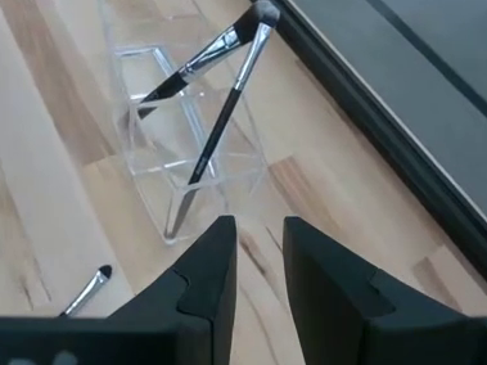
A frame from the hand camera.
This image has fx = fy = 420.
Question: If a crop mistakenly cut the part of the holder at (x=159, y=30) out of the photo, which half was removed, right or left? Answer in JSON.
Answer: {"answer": "left"}

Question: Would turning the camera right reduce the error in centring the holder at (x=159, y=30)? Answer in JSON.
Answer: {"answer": "no"}

